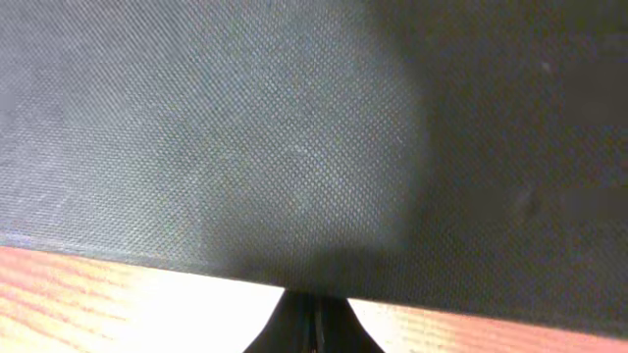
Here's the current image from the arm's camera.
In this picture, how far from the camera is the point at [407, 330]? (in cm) Approx. 14.2 cm
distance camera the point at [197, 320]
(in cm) Approx. 15.5 cm
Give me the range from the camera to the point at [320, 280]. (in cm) Approx. 8.4 cm
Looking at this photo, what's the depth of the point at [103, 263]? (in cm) Approx. 16.2 cm
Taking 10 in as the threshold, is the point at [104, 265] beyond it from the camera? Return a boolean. False
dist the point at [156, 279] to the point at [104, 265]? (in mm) Approx. 30 mm
